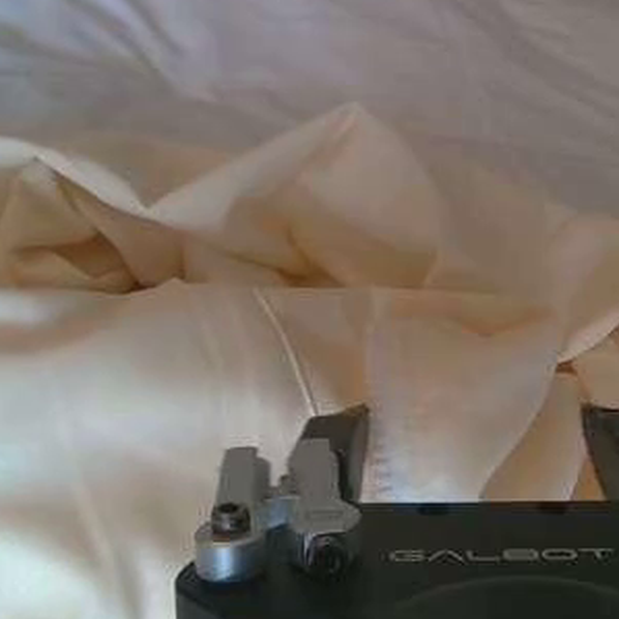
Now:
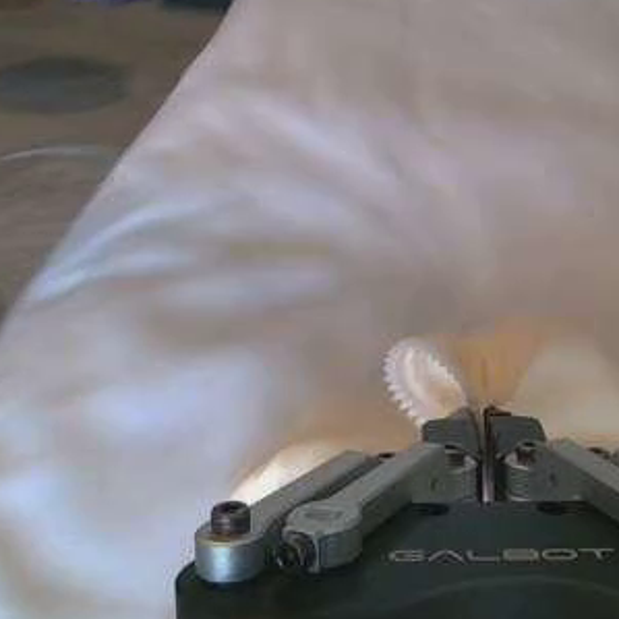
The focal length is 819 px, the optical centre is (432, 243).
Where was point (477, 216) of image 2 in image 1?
[193, 23]
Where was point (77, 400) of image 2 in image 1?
out of view
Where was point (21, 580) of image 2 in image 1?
out of view
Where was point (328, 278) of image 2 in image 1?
[2, 60]
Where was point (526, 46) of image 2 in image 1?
out of view
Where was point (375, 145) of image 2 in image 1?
out of view
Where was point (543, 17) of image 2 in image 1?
out of view
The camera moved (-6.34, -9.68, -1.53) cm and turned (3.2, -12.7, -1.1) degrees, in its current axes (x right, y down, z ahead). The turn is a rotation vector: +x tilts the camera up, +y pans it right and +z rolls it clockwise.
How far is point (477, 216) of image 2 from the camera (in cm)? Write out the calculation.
Same point in image 1: (193, 23)
Lens distortion: small
With the camera's turn undone = (193, 23) rotated by (-3.2, 12.7, 1.1) degrees = (386, 76)
Parallax in y = 76 - 216 = -140 px
Pixels from centre = 76 - 243 = -167 px
Depth = (focal length * move down - pixels from centre * move ahead) / parallax = (819 * (-9.68) - (-167) * (-1.53)) / (-140) = (-7927.92 - 255.51) / (-140) = -8183.43 / (-140) = 58.5 cm
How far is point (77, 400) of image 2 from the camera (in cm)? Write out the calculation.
Same point in image 1: out of view, so can't triangulate
Depth by eye ~ 37.7 cm
